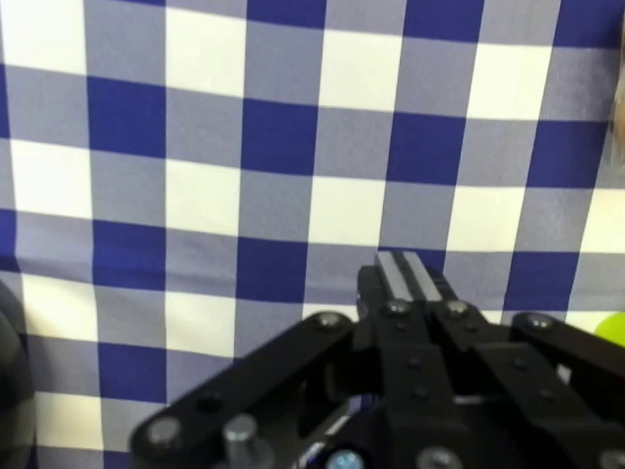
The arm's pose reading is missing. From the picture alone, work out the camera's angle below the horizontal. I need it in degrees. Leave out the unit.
75
